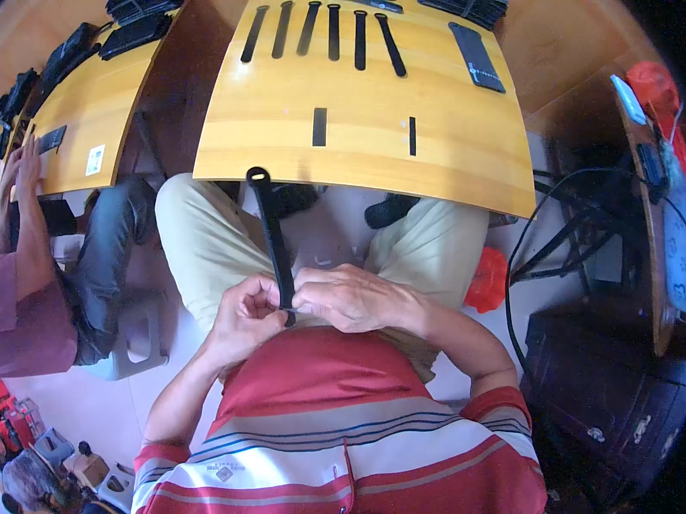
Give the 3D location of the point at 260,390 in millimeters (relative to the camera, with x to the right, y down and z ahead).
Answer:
(-96, 163, 278)

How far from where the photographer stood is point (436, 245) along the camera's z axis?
0.424m

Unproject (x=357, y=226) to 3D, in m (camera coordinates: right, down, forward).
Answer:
(0.048, -0.104, 0.886)

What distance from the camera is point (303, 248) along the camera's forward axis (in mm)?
853

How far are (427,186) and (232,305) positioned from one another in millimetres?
322

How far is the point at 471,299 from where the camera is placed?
0.933 m

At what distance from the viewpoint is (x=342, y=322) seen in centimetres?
29.8

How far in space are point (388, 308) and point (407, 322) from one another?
1.38 inches

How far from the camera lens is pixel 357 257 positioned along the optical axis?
0.892 metres

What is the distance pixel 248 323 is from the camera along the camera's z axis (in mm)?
281

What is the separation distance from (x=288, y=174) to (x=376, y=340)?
270 mm

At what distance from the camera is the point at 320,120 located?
0.362 metres

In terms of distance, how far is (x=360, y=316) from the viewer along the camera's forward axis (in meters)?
0.292

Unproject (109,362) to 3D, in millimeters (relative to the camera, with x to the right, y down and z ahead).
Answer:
(-663, 310, 487)

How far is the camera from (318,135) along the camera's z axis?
14.20 inches
